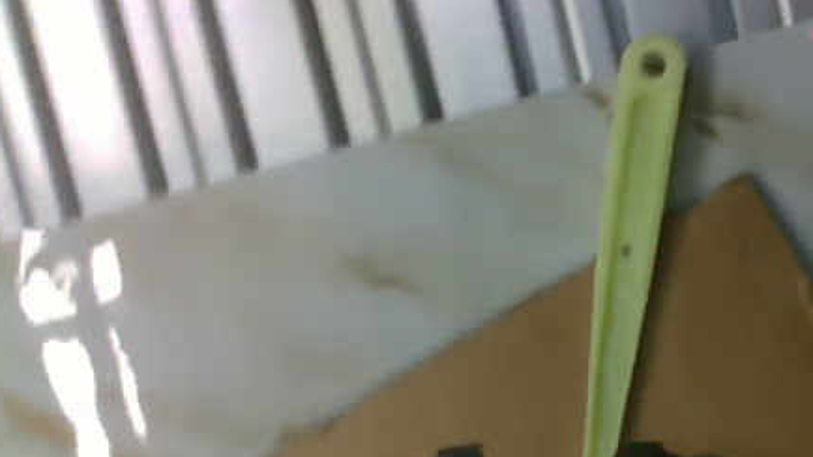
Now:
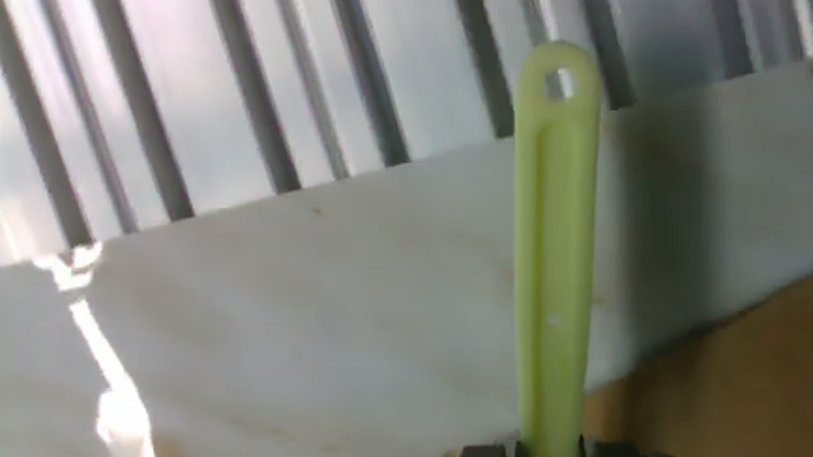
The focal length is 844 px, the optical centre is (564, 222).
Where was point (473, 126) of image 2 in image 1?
[311, 138]
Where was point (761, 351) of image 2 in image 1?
[547, 326]
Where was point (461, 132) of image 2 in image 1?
[301, 143]
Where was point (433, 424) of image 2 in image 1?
[279, 390]
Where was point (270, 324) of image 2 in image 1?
[145, 303]
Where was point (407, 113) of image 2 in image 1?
[260, 126]
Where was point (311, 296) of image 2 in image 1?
[179, 279]
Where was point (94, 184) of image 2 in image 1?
[7, 183]
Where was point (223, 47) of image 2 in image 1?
[114, 72]
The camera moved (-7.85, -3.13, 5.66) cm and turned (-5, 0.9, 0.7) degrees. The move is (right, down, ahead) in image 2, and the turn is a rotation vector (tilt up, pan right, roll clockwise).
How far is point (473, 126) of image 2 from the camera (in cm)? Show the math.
In image 1: (311, 138)
Lens distortion: small
With the camera's turn undone = (311, 138) rotated by (5, -0.9, -0.7) degrees = (292, 65)
Shift in x = 292 - 473 = -181 px
Pixels from centre = 292 - 564 = -272 px
Depth = (focal length · move right - pixels from centre · move ahead) / shift = (844 · (-7.85) - (-272) · 5.66) / (-181) = (-6625.4 - (-1539.52)) / (-181) = -5085.88 / (-181) = 28.1 cm
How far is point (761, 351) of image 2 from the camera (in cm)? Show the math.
In image 1: (547, 326)
Lens distortion: small
With the camera's turn undone = (547, 326) rotated by (5, -0.9, -0.7) degrees = (535, 252)
Shift in x = 535 - 761 = -226 px
Pixels from centre = 535 - 564 = -29 px
Depth = (focal length · move right - pixels from centre · move ahead) / shift = (844 · (-7.85) - (-29) · 5.66) / (-226) = (-6625.4 - (-164.14)) / (-226) = -6461.26 / (-226) = 28.6 cm
